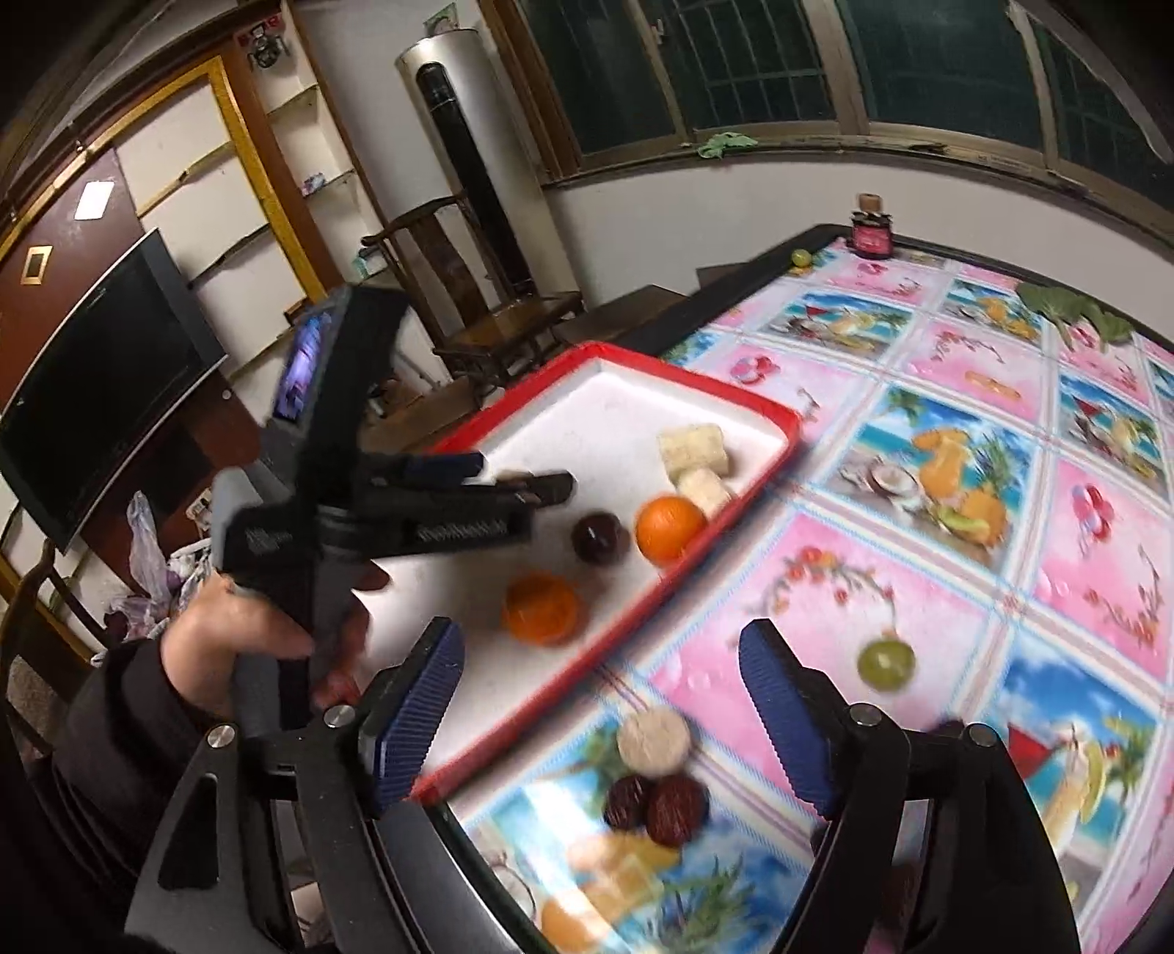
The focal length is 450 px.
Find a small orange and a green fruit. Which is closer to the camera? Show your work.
Small orange: pixel (670, 521), depth ≈ 21.7 cm
Green fruit: pixel (886, 664), depth ≈ 15.0 cm
Depths: 15.0 < 21.7
Closer: green fruit
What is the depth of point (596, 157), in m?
1.549
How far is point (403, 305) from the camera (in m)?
0.144
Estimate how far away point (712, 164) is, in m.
1.167
